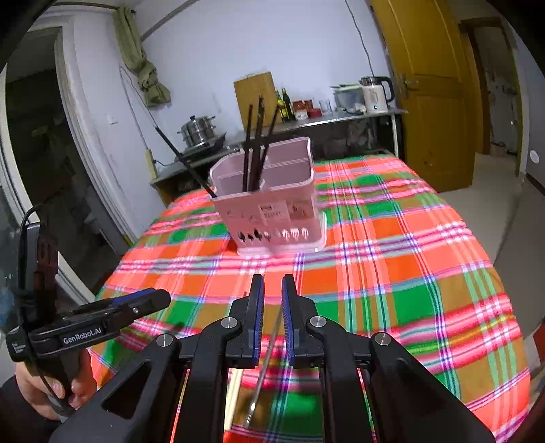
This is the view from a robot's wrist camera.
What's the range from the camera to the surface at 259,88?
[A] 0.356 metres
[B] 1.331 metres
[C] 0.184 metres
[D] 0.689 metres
B
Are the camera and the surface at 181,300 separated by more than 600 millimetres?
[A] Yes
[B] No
B
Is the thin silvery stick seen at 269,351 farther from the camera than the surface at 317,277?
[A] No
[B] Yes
A
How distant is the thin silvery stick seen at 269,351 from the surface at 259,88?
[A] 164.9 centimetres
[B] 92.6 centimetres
A
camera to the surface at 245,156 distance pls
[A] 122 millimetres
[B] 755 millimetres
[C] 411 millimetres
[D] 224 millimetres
D
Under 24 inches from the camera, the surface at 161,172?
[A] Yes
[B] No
B
